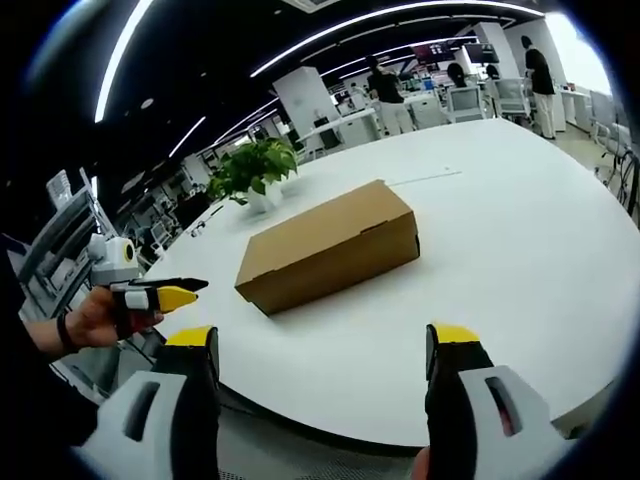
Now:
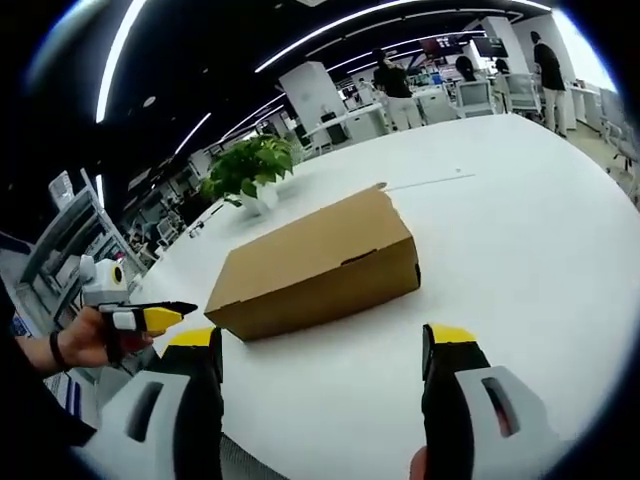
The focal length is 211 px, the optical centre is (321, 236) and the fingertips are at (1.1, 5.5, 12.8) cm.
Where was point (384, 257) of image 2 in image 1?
[390, 229]
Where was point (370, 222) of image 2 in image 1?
[375, 205]
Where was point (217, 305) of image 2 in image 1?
[248, 277]
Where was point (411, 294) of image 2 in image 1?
[412, 263]
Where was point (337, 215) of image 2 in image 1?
[344, 203]
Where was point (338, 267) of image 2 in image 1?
[358, 235]
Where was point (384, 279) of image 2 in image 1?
[390, 248]
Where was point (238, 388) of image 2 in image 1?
[264, 355]
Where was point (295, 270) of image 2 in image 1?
[320, 242]
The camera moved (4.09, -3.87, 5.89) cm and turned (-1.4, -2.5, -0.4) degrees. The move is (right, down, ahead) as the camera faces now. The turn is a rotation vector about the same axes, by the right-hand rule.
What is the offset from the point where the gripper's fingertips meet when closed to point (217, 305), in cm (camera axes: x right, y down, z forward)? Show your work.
In image 1: (248, 277)
Lens distortion: too large to triangulate
Depth ≈ 25.7 cm
Right of the camera ≈ -14.4 cm
Down from the camera ≈ 9.6 cm
From the fingertips = (right, down, depth) - fingertips = (-14.4, 9.6, 25.7) - (1.1, 5.5, 12.8) = (-15.5, 4.1, 12.9) cm
Between the fingers? no
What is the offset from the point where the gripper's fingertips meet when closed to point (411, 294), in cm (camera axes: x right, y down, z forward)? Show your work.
In image 1: (412, 263)
Lens distortion: too large to triangulate
Depth ≈ 24.7 cm
Right of the camera ≈ 11.7 cm
Down from the camera ≈ 7.5 cm
From the fingertips = (right, down, depth) - fingertips = (11.7, 7.5, 24.7) - (1.1, 5.5, 12.8) = (10.6, 2.0, 11.9) cm
Between the fingers? no
